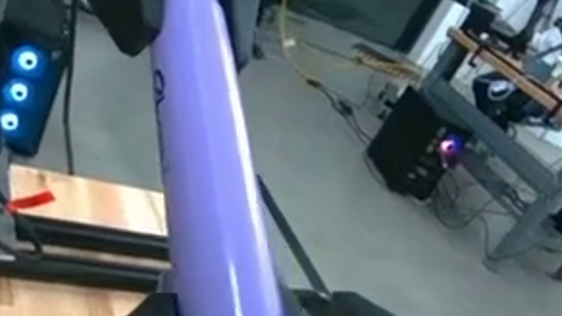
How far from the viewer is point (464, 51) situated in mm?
3970

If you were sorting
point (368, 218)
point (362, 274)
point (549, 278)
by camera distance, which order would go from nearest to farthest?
point (362, 274)
point (368, 218)
point (549, 278)

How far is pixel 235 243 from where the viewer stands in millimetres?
101

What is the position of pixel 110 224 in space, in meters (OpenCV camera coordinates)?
(-0.187, 0.072, 0.670)

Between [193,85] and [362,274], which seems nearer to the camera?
[193,85]

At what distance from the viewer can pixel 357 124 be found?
4.339 m

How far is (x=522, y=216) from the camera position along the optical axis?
132.92 inches

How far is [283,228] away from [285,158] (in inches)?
27.86

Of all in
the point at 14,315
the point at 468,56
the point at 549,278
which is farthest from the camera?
the point at 468,56

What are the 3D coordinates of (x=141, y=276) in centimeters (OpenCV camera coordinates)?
(-13.7, 11.6, 59.8)

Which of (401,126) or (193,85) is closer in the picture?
(193,85)

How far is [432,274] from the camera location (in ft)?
9.643

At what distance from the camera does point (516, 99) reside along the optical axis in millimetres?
3699

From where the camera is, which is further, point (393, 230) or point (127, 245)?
point (393, 230)

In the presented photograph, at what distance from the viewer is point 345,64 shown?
5478mm

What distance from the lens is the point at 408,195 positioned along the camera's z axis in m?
3.651

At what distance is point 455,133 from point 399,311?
1304 millimetres

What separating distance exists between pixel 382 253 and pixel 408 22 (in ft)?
10.753

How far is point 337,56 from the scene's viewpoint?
5626 millimetres

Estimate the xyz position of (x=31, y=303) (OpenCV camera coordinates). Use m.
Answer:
(-0.219, 0.127, 0.521)

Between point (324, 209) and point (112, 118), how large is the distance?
3.510 ft

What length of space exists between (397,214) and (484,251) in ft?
1.718

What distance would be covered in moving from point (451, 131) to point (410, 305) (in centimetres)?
121.2
